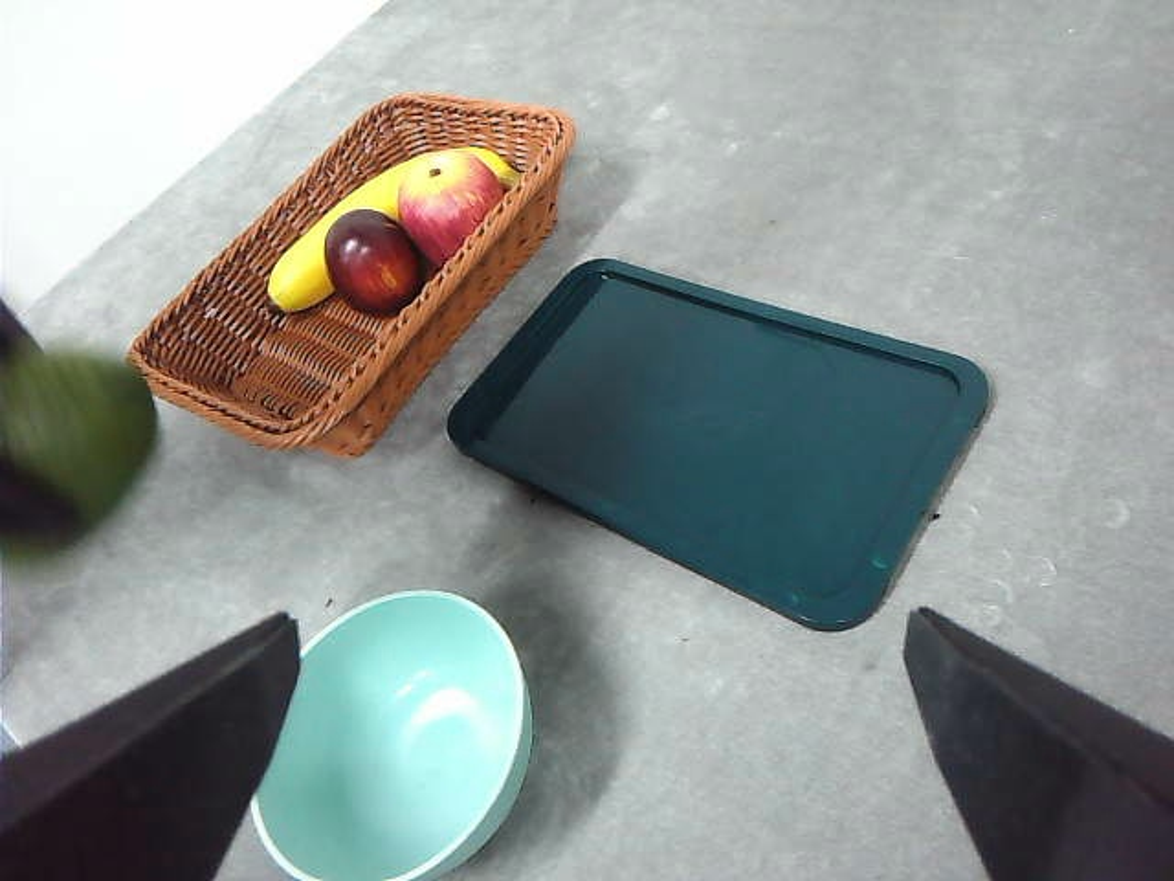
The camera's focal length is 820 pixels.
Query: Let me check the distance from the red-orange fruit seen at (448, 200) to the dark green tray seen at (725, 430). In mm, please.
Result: 229 mm
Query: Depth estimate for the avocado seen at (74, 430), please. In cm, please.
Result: 21.2 cm
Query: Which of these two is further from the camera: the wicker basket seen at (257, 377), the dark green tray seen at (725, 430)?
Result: the wicker basket
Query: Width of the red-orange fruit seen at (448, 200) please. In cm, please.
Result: 6.7 cm
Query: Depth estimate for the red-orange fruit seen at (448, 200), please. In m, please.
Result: 0.516 m
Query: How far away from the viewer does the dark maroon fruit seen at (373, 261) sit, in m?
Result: 0.522 m
